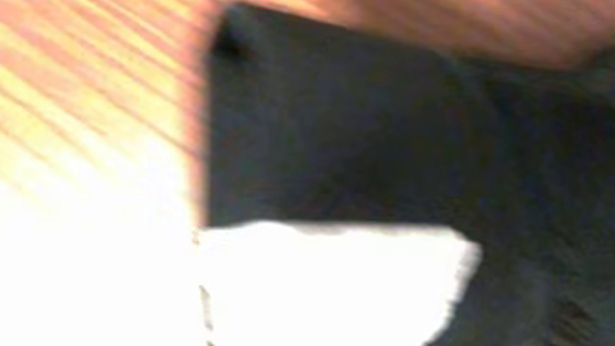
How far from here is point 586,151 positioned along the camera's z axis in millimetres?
197

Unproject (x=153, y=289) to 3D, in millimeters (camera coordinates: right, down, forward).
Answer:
(-57, 45, 231)

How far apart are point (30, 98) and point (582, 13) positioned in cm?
20.4

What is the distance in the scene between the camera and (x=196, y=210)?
22.8 cm

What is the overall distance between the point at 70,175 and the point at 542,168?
171mm

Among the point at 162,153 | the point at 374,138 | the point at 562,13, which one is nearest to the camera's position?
the point at 374,138

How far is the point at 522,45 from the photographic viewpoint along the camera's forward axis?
0.21 meters

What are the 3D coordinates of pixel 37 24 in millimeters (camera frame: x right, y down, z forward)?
(-98, -54, 232)

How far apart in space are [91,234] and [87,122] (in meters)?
0.04

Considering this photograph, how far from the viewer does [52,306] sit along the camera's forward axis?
0.24m

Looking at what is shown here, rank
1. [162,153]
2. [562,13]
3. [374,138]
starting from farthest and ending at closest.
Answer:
[162,153]
[562,13]
[374,138]

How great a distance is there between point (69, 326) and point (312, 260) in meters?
0.12

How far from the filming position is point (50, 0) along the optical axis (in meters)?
0.23

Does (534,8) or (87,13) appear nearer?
(534,8)

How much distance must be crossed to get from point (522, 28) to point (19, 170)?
0.19 meters

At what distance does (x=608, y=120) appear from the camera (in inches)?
7.76

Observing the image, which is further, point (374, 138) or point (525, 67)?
point (525, 67)

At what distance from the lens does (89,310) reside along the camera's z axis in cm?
23.5

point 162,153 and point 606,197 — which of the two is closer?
point 606,197

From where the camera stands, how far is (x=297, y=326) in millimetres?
184

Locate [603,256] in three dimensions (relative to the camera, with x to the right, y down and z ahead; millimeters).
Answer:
(102, 29, 194)

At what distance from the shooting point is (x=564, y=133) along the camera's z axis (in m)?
0.20

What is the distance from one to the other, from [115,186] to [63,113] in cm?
3.3
